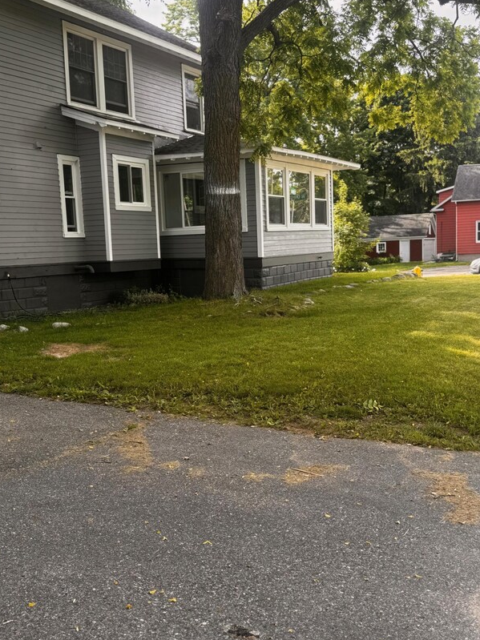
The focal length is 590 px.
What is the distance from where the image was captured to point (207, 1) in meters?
12.4

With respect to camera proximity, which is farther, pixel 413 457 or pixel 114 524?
pixel 413 457

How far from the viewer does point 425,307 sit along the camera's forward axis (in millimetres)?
11874

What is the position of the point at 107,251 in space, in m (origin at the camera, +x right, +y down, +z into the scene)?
(-3.22, -1.68, 14.27)

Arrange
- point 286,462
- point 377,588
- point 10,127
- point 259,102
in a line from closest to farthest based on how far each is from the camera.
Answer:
point 377,588 < point 286,462 < point 10,127 < point 259,102

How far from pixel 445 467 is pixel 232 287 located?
845cm

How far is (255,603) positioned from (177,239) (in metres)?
14.6

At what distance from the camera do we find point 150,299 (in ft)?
48.0

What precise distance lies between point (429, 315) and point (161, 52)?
11.4 m

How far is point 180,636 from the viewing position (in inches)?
96.2

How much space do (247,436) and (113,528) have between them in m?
1.88

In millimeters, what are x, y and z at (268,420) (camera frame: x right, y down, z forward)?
(261, 942, 5459)

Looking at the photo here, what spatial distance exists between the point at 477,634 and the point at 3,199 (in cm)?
1244

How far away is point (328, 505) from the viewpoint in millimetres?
3680

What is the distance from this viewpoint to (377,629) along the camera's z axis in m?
2.49

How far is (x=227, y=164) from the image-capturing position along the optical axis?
40.1ft

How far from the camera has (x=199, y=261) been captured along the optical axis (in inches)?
643

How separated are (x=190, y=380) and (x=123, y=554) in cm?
349

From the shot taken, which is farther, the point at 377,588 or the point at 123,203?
the point at 123,203

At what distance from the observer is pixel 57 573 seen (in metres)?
2.92

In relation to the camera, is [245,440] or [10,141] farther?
[10,141]

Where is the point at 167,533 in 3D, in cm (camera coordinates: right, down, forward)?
(-41, 122, 332)

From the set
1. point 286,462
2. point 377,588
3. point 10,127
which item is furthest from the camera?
point 10,127
